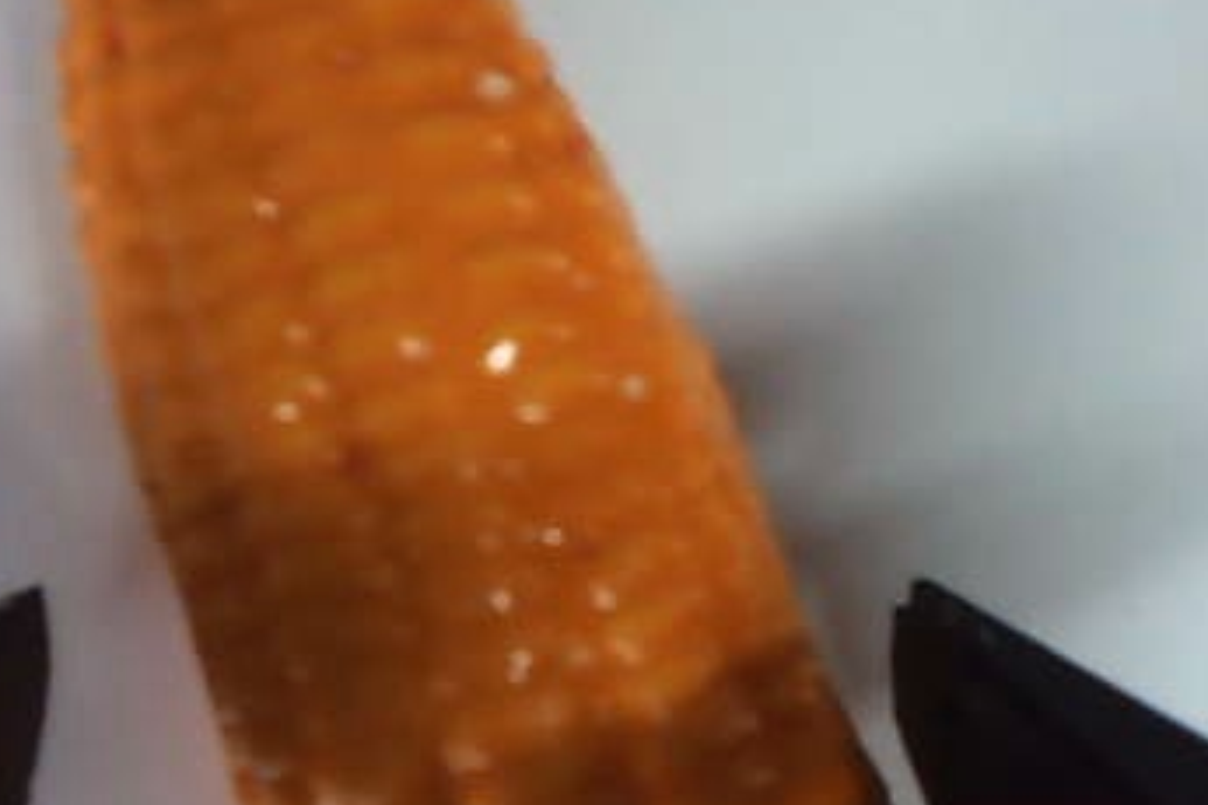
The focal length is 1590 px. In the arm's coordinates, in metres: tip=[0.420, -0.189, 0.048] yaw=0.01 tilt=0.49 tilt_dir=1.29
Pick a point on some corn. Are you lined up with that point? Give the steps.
Corn: pixel (449, 533)
Where the gripper would land: (473, 642)
Error right in the image ~ -0.005 m
Error up in the image ~ 0.010 m
Image right, in the arm's axes = (cos(yaw), sin(yaw)) = (cos(0.01), sin(0.01)) = (1.000, 0.010)
Image up, in the arm's axes = (-sin(yaw), cos(yaw)) = (-0.010, 1.000)
Move = error right * image right + error up * image up = -0.005 * (1.000, 0.010) + 0.010 * (-0.010, 1.000) = (-0.005, 0.010) m
Target = tip + move = (0.420, -0.189) + (-0.005, 0.010) = (0.415, -0.179) m
Length of the move = sqrt((-0.005)**2 + 0.010**2) = 0.011 m
Lined up (within 0.02 m)? 0.011 < 0.02, so yes
